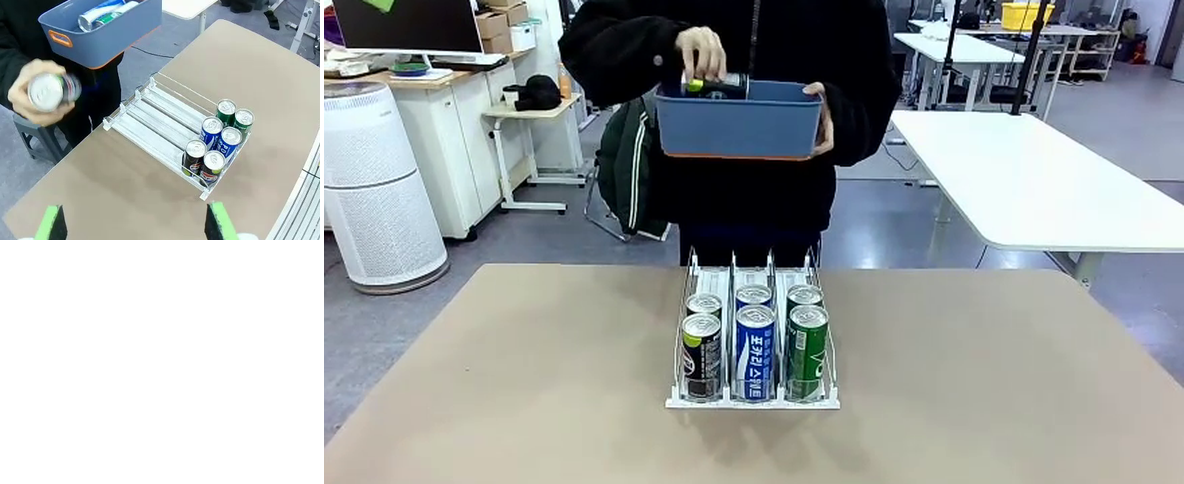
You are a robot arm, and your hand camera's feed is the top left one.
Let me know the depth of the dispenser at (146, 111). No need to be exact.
84 centimetres
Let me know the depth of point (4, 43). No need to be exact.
56 centimetres
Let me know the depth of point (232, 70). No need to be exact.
96 centimetres
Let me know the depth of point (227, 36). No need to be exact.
108 centimetres
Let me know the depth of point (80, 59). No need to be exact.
55 centimetres
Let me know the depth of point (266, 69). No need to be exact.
96 centimetres
